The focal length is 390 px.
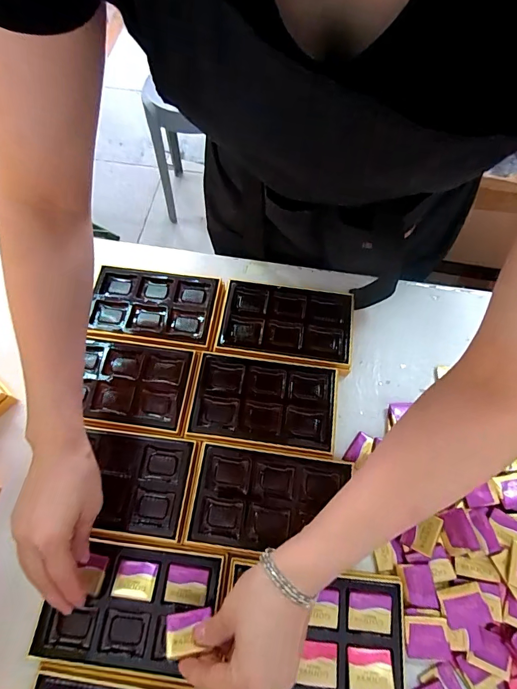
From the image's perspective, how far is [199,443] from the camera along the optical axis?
429 millimetres

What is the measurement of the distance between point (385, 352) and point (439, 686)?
341 mm

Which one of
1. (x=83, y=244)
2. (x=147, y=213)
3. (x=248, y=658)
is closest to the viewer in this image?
(x=248, y=658)

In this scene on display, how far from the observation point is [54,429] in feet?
1.074

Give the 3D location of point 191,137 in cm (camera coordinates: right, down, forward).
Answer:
(-29.7, -90.9, 171.9)

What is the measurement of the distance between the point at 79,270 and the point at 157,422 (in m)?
0.181

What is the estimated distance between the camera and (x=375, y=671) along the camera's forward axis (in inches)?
13.60

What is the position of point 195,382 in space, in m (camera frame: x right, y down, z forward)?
(-0.073, 0.045, 0.458)

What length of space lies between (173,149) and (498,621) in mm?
1676

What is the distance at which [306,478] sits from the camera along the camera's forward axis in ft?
1.375

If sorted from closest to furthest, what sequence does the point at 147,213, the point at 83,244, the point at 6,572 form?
the point at 83,244 → the point at 6,572 → the point at 147,213

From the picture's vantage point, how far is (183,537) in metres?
0.389

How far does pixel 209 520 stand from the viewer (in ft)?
1.311

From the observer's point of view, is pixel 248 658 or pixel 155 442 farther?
pixel 155 442

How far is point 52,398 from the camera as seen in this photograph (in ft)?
1.080

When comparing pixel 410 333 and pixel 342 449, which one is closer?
pixel 342 449

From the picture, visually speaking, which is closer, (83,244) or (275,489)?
(83,244)

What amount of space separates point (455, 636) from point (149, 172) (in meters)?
1.642

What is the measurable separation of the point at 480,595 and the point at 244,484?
0.245m

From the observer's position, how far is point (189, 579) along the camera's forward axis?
0.373m

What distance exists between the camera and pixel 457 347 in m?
0.517

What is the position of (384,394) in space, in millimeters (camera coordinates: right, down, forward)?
(157, 62, 487)

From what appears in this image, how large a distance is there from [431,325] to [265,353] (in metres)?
0.235
